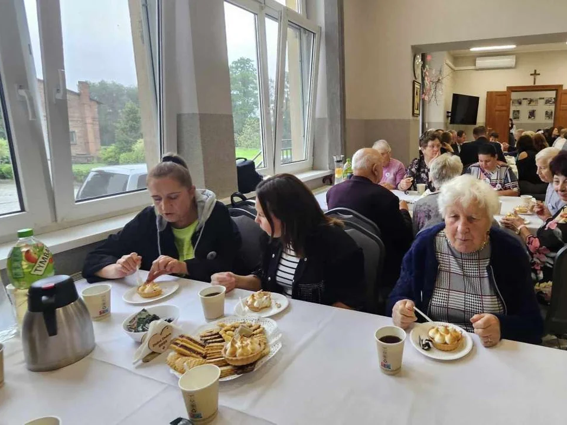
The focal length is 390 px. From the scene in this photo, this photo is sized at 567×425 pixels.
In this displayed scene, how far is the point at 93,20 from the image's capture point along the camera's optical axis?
7.21 ft

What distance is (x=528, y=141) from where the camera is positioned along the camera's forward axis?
16.0 ft

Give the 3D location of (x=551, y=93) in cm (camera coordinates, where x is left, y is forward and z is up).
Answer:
(-667, 966, 295)

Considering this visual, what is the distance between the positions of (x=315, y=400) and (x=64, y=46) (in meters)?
2.13

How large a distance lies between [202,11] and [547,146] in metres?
4.77

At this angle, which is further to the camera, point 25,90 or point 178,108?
point 178,108

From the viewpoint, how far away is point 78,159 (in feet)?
7.17

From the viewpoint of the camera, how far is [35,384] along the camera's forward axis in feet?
3.27

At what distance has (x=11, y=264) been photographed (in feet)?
4.41

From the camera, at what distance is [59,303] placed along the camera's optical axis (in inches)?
41.6

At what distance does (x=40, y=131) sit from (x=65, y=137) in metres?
0.12

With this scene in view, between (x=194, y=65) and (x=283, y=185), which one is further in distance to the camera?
(x=194, y=65)

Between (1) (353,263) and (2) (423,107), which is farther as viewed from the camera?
(2) (423,107)

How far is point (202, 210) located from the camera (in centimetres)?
186

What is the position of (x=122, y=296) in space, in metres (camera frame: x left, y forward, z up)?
(0.62, 1.51, -0.32)

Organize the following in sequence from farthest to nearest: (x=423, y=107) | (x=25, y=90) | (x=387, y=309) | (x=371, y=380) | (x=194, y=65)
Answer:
(x=423, y=107), (x=194, y=65), (x=25, y=90), (x=387, y=309), (x=371, y=380)

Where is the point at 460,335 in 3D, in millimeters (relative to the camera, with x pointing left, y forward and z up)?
(-476, 1047, -332)

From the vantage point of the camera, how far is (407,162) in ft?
17.3

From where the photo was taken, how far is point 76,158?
2176mm

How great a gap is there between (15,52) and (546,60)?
11176mm

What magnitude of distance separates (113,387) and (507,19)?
5.32 m

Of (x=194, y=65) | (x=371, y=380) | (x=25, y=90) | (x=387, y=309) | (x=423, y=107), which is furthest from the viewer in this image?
(x=423, y=107)

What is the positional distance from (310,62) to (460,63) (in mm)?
7177
